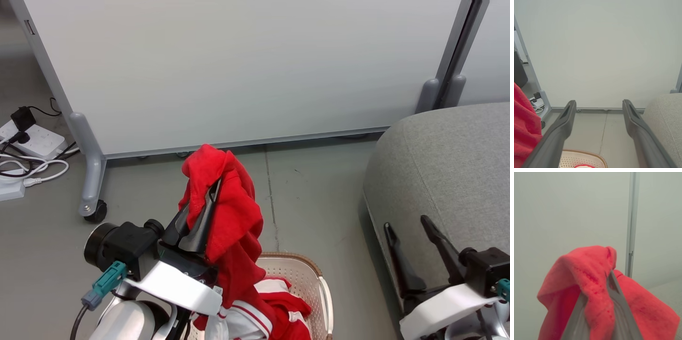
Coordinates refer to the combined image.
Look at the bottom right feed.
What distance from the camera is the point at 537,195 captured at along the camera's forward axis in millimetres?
603

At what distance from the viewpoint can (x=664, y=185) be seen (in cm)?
89.8

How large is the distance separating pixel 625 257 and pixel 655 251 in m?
0.268

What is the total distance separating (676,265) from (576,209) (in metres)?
0.996

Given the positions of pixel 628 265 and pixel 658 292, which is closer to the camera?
pixel 658 292

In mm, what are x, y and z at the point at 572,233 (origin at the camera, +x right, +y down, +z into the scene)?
(-125, -111, 715)

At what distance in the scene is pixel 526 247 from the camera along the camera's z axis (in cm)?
62.3

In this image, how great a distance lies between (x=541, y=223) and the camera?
635 mm

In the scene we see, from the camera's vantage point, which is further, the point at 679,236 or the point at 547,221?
the point at 679,236

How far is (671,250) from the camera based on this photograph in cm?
112.5

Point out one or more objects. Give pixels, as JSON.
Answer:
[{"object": "red garment", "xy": [591, 275]}]

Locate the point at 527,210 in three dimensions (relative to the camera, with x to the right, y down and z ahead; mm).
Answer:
(-288, -186, 596)

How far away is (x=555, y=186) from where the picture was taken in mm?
624

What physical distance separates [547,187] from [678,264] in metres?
1.172

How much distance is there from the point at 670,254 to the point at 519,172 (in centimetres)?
110.4

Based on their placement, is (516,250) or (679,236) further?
(679,236)

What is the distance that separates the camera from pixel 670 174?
90.0cm

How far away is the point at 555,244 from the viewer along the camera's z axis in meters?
0.685
